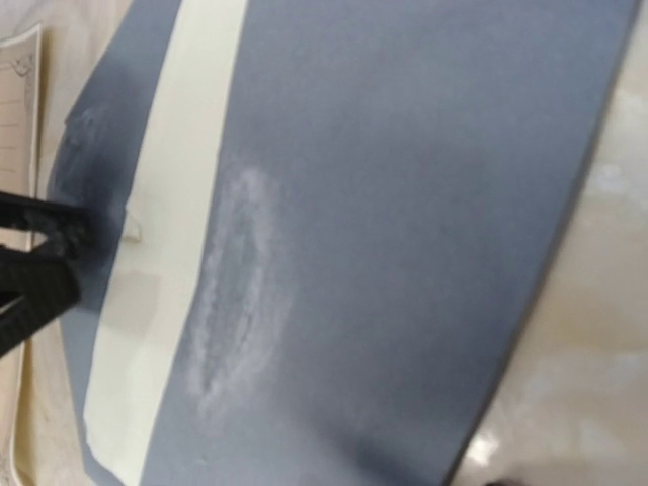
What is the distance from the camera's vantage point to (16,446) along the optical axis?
0.784ft

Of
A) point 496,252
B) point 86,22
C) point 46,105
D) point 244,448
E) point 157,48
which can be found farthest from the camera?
point 46,105

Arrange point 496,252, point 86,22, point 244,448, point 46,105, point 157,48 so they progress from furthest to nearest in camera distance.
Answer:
point 46,105 → point 86,22 → point 157,48 → point 244,448 → point 496,252

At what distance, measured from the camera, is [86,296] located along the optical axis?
0.179 m

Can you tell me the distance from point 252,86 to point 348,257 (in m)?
0.052

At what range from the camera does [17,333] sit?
0.131 meters

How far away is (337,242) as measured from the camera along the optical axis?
0.112 metres

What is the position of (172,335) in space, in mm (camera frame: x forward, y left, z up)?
(150, 44, -28)

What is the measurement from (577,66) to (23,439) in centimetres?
29.0

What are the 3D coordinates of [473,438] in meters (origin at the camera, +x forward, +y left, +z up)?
(0.095, -0.030, -0.038)

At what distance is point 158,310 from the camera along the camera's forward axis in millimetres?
155

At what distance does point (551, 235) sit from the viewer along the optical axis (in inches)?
3.39

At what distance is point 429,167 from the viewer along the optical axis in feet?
0.326

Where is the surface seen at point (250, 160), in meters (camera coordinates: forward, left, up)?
(0.128, 0.017, 0.021)

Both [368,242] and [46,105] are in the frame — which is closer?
[368,242]

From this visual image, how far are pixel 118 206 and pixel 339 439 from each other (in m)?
0.104

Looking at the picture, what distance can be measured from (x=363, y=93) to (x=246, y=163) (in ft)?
0.121

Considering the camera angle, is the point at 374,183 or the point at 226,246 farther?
the point at 226,246

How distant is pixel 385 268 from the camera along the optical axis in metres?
0.105

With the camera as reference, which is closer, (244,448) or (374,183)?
(374,183)

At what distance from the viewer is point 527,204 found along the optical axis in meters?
0.089

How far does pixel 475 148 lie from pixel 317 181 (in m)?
0.037

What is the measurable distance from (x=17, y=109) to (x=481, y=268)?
0.248 metres
